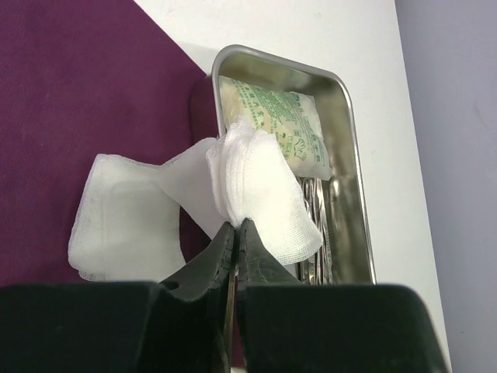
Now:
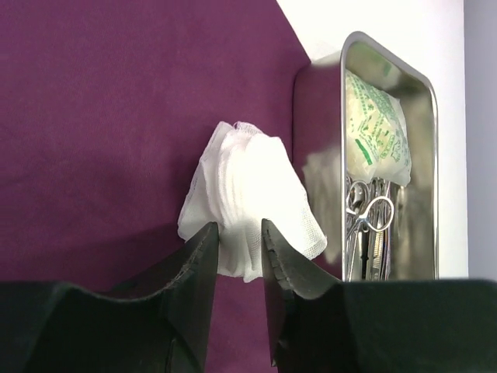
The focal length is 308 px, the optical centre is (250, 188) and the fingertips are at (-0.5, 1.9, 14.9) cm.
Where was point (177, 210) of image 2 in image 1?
[65, 243]
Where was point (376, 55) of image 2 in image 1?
[268, 63]
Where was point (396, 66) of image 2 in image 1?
[294, 68]
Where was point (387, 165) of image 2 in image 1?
[297, 165]
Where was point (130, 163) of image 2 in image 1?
[4, 208]
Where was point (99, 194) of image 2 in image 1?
out of view
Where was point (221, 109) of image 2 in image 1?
[105, 140]
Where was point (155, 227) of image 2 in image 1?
[42, 263]
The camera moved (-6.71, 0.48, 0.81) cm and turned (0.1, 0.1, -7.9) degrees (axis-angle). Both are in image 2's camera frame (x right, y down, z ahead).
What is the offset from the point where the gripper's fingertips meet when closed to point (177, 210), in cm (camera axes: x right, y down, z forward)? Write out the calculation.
In image 1: (65, 243)
Lens distortion: small
Corrected for the turn = (65, 243) rotated by (-0.1, -0.1, 7.9) degrees = (58, 218)
Disparity in x = 58 − 177 = -119 px
Pixels from centre = 58 − 250 = -192 px
Depth = (focal length × move right − pixels from centre × move ahead) ÷ disparity = (308 × (-6.71) − (-192) × 0.81) ÷ (-119) = (-2066.68 − (-155.52)) ÷ (-119) = -1911.16 ÷ (-119) = 16.1 cm
Right of the camera = (x − centre x) × depth ÷ focal length = (177 − 250) × 16.1 ÷ 308 = -3.8 cm
Down from the camera = (y − centre y) × depth ÷ focal length = (210 − 188) × 16.1 ÷ 308 = 1.2 cm
Offset = (right, down, depth) − fingertips = (-3.8, 1.2, 16.1) − (-0.5, 1.9, 14.9) = (-3.3, -0.7, 1.2) cm
Would the fingertips close on that exact spot? maybe
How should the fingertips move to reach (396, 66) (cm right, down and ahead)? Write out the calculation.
In image 1: (294, 68)
Lens distortion: small
Corrected for the turn = (294, 68) rotated by (-0.1, -0.1, 7.9) degrees = (309, 76)
Disparity in x = 309 − 396 = -87 px
Pixels from centre = 309 − 250 = 59 px
Depth = (focal length × move right − pixels from centre × move ahead) ÷ disparity = (308 × (-6.71) − 59 × 0.81) ÷ (-87) = (-2066.68 − 47.79) ÷ (-87) = -2114.47 ÷ (-87) = 24.3 cm
Right of the camera ≈ 11.7 cm
Down from the camera ≈ -9.8 cm
Offset = (right, down, depth) − fingertips = (11.7, -9.8, 24.3) − (-0.5, 1.9, 14.9) = (12.2, -11.7, 9.4) cm
Would the fingertips close on that exact spot? no
